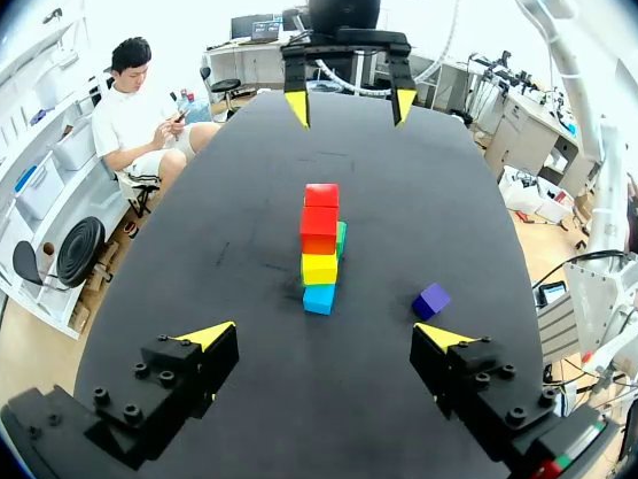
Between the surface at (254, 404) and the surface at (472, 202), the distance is 481 mm.
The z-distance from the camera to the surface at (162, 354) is 59 mm.
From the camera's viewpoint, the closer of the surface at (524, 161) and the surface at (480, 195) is the surface at (480, 195).
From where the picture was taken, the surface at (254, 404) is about 209 mm away.
